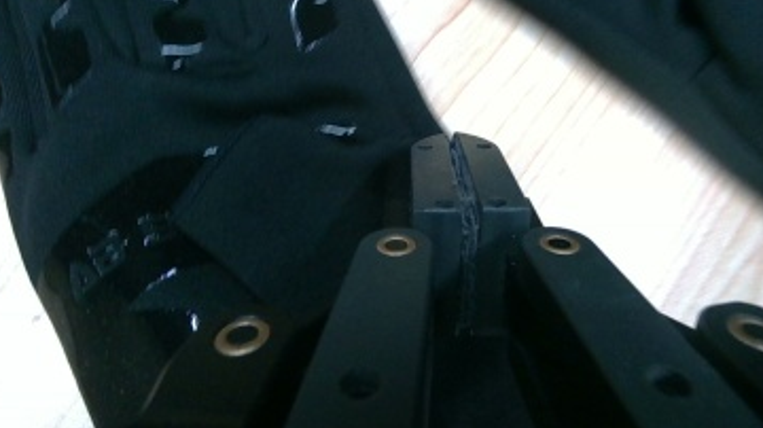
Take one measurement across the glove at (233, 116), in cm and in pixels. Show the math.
Actual span ~ 9.1 cm
Edge pixels: (8, 201), (399, 55)
Span in pixels = sqrt((399 - 8)**2 + (201 - 55)**2) = 417 px
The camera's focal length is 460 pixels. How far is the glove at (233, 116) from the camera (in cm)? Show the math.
Depth = focal length * actual span / span in pixels = 460 * 9.1 / 417 = 10.0 cm
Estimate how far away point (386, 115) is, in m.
0.11
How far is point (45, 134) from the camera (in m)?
0.10
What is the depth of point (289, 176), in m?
0.10
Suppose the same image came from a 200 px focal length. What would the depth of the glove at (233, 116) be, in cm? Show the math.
Depth = focal length * actual span / span in pixels = 200 * 9.1 / 417 = 4.4 cm
